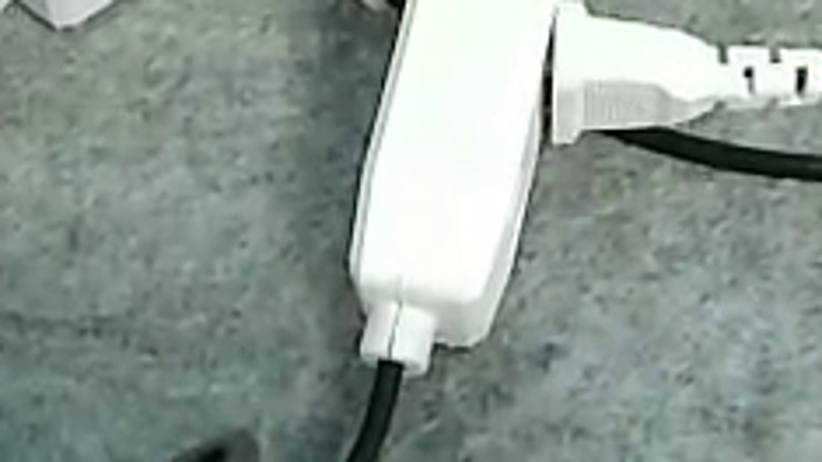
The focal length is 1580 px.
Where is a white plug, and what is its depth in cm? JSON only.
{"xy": [452, 162], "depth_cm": 20.6}
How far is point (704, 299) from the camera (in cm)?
22.3
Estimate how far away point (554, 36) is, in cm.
21.4
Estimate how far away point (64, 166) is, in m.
0.248
